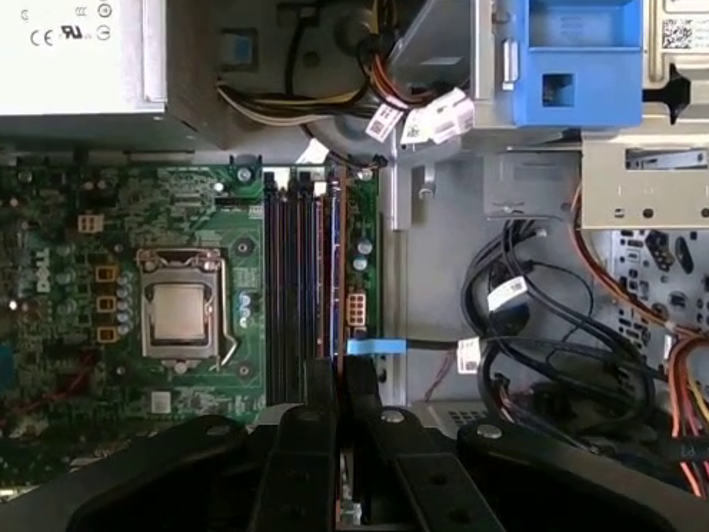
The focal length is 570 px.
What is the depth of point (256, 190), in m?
0.34
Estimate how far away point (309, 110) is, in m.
0.34
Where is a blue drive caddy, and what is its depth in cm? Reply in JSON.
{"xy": [572, 6], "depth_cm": 18.7}
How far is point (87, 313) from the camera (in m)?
0.34
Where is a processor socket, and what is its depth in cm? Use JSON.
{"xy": [180, 312], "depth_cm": 33.7}
